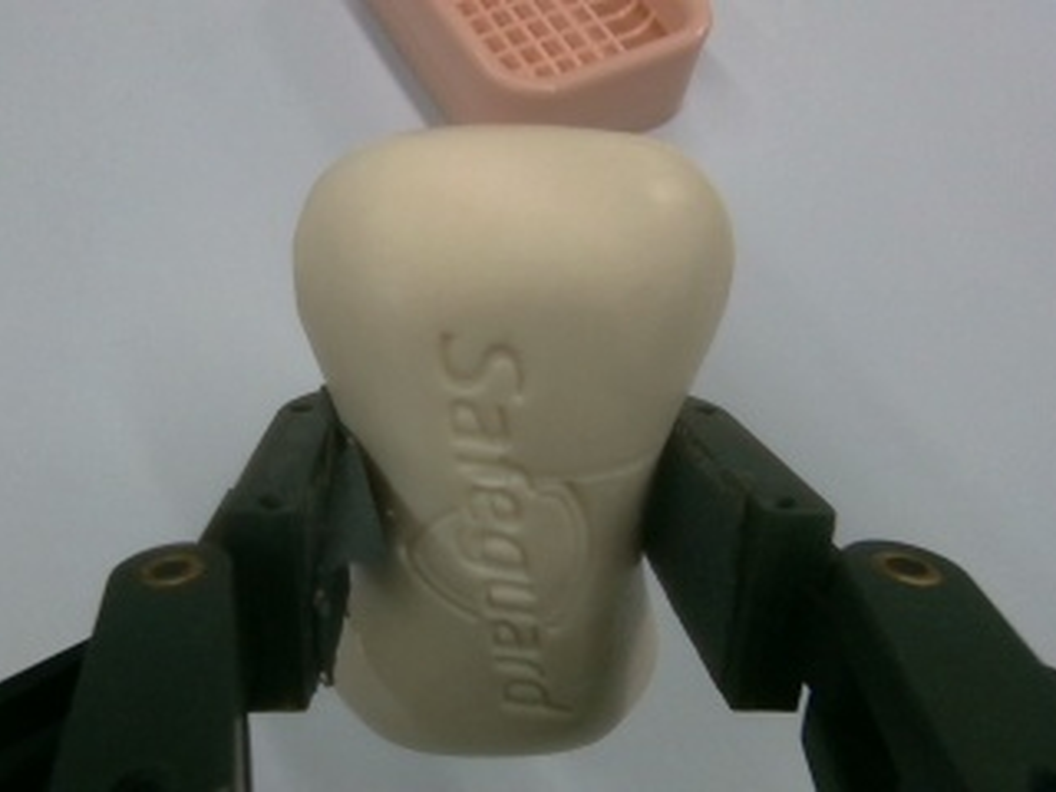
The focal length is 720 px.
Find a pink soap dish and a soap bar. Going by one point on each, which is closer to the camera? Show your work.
Pink soap dish: at (523, 61), depth ≈ 23.4 cm
Soap bar: at (516, 249), depth ≈ 7.3 cm
Comparison: 7.3 < 23.4
Answer: soap bar
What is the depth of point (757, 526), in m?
0.07
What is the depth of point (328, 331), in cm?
8.3
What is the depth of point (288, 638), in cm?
7.2
